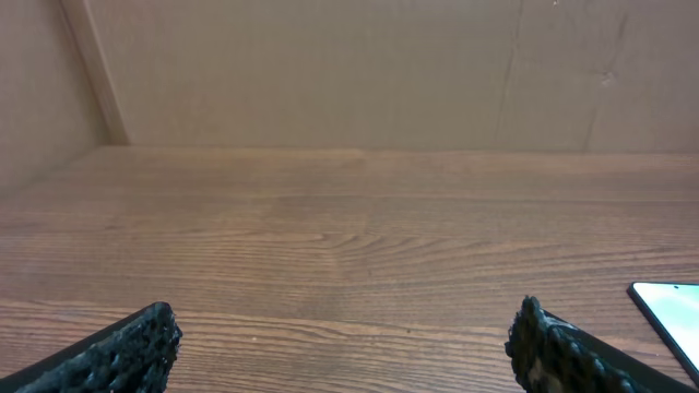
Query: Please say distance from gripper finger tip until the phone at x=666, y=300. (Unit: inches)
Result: About 13.7 inches from the phone at x=666, y=300.
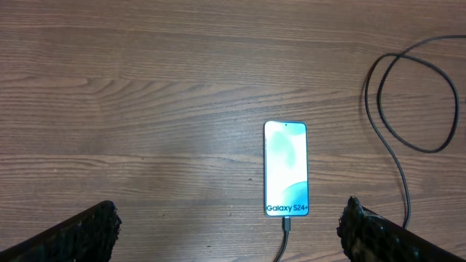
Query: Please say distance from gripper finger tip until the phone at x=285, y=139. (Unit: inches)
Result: About 12.9 inches from the phone at x=285, y=139.
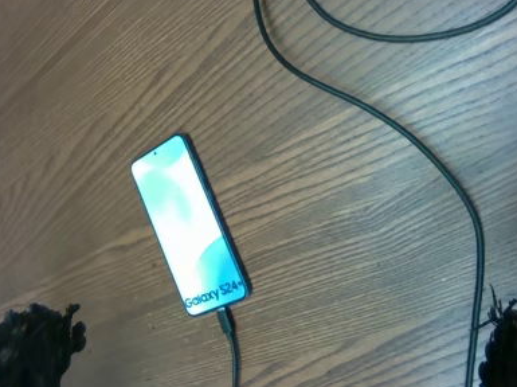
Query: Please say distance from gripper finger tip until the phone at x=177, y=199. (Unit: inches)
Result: About 12.7 inches from the phone at x=177, y=199.
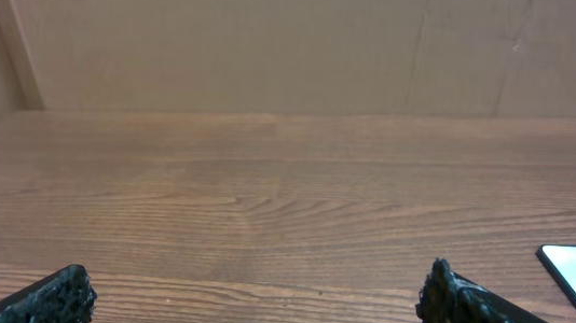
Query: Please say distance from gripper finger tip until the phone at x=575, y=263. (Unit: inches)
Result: About 13.7 inches from the phone at x=575, y=263.
